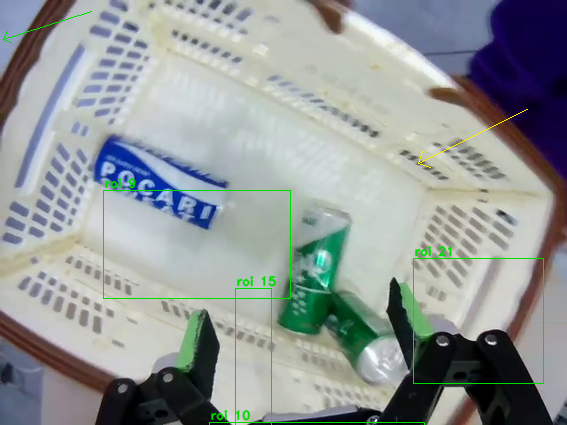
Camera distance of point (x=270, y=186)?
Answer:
34.4 centimetres
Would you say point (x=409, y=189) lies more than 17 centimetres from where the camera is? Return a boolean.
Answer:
True
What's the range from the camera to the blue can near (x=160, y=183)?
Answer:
28.7 centimetres
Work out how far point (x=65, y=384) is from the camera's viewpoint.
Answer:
32.1 centimetres
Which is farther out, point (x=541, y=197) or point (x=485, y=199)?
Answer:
Point (x=485, y=199)
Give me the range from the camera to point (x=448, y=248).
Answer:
31.4 centimetres
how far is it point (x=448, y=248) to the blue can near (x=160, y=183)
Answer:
30.1 centimetres
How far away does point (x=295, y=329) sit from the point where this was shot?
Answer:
31.9 centimetres
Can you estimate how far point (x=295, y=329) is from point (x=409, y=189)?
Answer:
21.8 centimetres
